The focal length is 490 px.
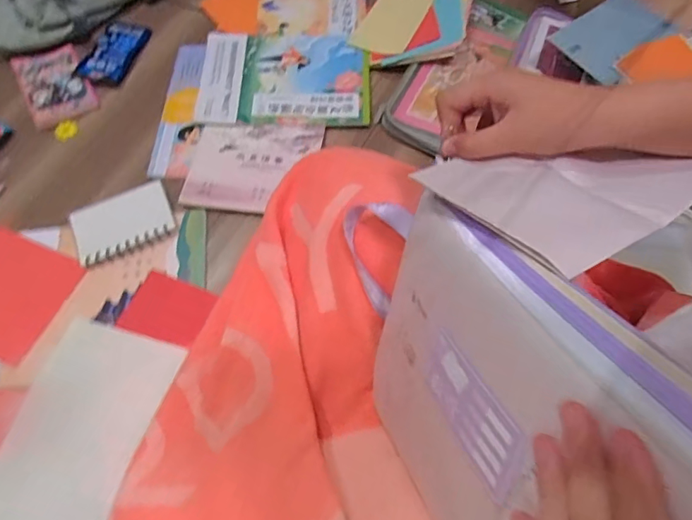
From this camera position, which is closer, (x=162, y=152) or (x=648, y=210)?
(x=648, y=210)

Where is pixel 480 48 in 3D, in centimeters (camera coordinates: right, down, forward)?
(20.3, -31.9, 74.3)

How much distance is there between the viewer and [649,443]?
17.4 cm

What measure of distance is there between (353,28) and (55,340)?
0.631m

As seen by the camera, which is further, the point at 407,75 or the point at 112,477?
the point at 407,75

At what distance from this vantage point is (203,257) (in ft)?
2.118

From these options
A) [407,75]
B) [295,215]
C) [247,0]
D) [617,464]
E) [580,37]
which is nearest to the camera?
[617,464]

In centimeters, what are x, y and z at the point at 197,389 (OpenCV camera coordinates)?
(-14.3, 12.5, 47.4)

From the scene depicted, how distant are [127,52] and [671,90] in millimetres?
781

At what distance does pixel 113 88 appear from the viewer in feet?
2.619

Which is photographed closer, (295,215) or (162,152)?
(295,215)

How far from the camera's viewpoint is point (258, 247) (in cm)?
51.2

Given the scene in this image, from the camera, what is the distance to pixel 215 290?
62.3cm

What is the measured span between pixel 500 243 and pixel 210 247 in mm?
450

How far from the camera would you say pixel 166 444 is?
44.5 cm

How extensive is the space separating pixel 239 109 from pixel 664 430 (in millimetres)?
685

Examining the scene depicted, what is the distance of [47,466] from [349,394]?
35.3 centimetres

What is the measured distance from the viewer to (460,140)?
14.37 inches

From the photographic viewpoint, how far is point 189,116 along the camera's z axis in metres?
0.737

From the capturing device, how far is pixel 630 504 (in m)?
0.169

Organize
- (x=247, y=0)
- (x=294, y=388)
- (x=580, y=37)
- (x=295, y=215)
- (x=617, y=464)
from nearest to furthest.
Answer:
1. (x=617, y=464)
2. (x=294, y=388)
3. (x=295, y=215)
4. (x=580, y=37)
5. (x=247, y=0)

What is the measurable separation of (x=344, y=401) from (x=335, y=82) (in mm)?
500

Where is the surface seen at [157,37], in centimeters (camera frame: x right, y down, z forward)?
(-32.0, -37.8, 83.7)
